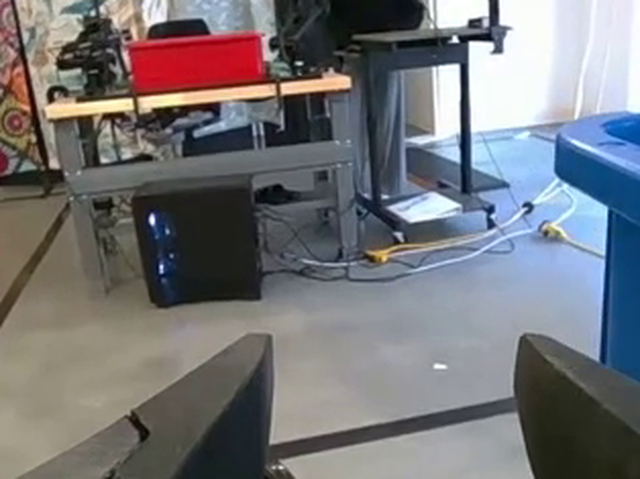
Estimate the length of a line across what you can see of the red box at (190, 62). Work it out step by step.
Actual size ≈ 53.3 cm
Opposite edges: (130, 68), (262, 55)
Size in the image = √((262 − 130)² + (68 − 55)²) = 133 px
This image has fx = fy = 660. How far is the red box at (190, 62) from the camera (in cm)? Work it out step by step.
Depth = focal length × actual size / size in the image = 660 × 53.3 / 133 = 264.5 cm
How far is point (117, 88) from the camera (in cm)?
276.4
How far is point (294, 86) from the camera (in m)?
2.749
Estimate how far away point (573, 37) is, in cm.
508.1
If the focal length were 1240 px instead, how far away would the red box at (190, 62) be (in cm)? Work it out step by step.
Depth = focal length × actual size / size in the image = 1240 × 53.3 / 133 = 496.9 cm
